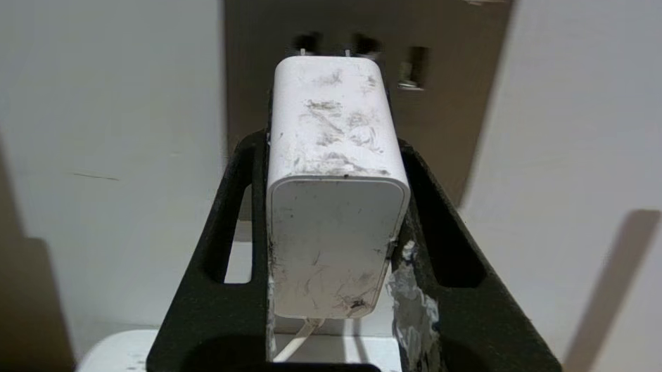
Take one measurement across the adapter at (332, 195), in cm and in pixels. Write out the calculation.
Real size ≈ 2.9 cm
Opposite edges: (266, 195), (409, 195)
Apparent size = 409 - 266 = 143 px
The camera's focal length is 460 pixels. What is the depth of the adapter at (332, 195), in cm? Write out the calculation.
Depth = focal length · real size / apparent size = 460 · 2.9 / 143 = 9.3 cm
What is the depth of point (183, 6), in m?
0.153
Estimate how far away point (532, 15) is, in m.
0.146
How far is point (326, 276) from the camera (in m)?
0.109
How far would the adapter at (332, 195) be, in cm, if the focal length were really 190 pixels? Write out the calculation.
Depth = focal length · real size / apparent size = 190 · 2.9 / 143 = 3.9 cm
